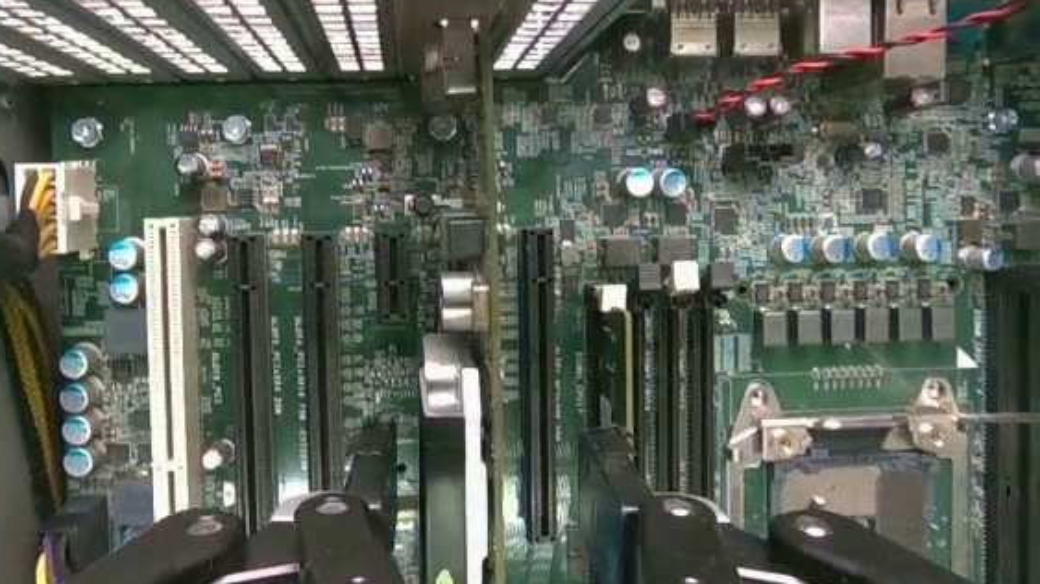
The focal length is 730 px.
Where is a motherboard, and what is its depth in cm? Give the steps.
Location: (704, 261)
Edge pixels: (63, 341), (984, 311)
Span in the image = √((984 - 63)² + (341 - 311)²) = 921 px
Physical span ≈ 27.3 cm
Distance = focal length × physical span / span in the image = 730 × 27.3 / 921 = 21.6 cm
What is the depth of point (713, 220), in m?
0.214
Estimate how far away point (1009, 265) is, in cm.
22.0
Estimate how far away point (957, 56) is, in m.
0.218
